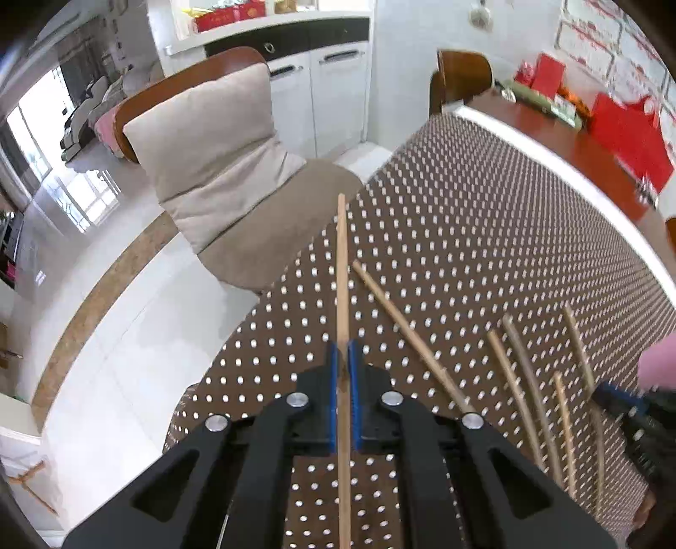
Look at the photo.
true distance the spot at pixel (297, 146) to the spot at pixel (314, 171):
17.1 inches.
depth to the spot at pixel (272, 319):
6.7 inches.
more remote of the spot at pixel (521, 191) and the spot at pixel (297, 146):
The spot at pixel (297, 146).
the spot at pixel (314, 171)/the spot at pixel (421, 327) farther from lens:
The spot at pixel (314, 171).
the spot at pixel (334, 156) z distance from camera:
50.7 inches.
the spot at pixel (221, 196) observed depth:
22.7 inches.
